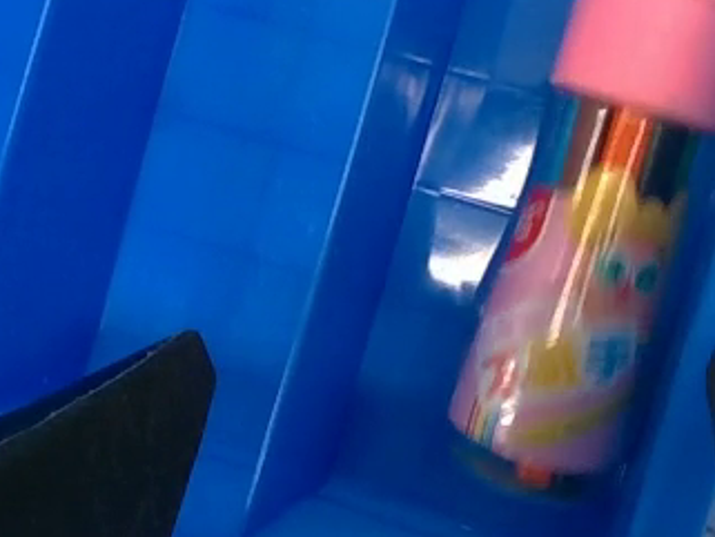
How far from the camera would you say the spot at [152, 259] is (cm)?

27.4 centimeters.

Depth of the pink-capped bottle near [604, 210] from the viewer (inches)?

7.5 inches.

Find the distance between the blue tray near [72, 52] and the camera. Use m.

0.226 meters.

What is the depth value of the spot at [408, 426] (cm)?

24.8 centimeters.

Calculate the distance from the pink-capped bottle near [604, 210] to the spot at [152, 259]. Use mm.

143 millimeters.

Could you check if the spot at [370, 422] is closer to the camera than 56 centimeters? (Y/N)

Y.

